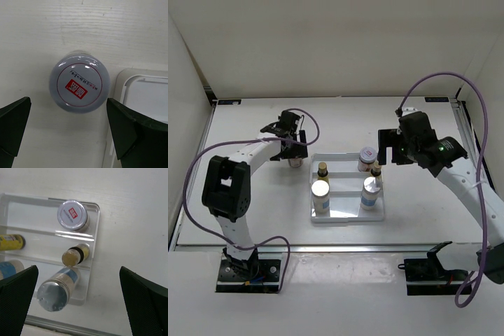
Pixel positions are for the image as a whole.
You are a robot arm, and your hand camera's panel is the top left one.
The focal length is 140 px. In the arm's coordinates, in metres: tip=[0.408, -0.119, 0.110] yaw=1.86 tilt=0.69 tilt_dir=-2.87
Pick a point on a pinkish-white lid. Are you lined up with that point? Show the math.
Pinkish-white lid: at (80, 85)
Where the gripper would land if it went straight down: (67, 100)
Error right in the picture ≈ 0.013 m
Error up in the picture ≈ 0.019 m
Picture right, in the arm's axes = (cos(yaw), sin(yaw)) = (cos(1.86), sin(1.86)) = (-0.285, 0.958)
Picture up, in the arm's axes = (-sin(yaw), cos(yaw)) = (-0.958, -0.285)
Move = error right × picture right + error up × picture up = 0.013 × (-0.285, 0.958) + 0.019 × (-0.958, -0.285) = (-0.022, 0.007) m
Goal = tip + move = (0.408, -0.119) + (-0.022, 0.007) = (0.386, -0.112) m
Distance to move = √((-0.022)² + 0.007²) = 0.023 m
Lined up (within 0.02 m)? 0.023 ≥ 0.02, so no
